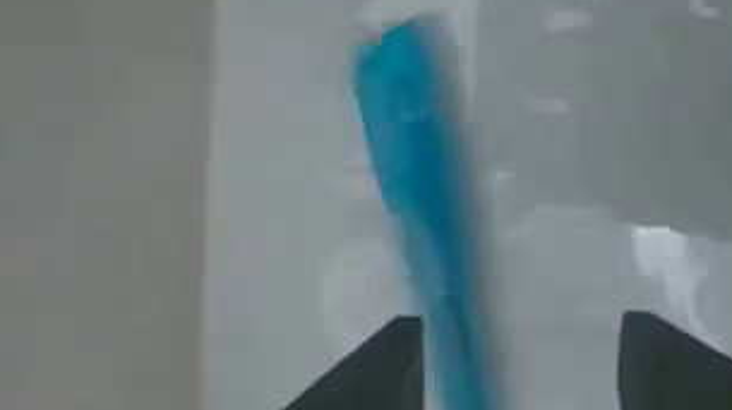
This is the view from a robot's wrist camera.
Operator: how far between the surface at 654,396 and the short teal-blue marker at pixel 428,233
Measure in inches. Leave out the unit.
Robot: 2.7
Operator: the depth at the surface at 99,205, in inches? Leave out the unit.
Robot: 5.9
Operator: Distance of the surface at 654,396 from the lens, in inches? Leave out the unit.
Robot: 3.4
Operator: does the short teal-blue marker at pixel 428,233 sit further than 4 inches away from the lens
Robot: Yes
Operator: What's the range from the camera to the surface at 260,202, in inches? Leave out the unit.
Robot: 6.7
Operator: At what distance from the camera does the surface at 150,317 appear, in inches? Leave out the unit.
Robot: 6.7
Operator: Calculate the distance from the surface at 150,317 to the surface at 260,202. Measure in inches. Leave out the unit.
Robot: 1.3
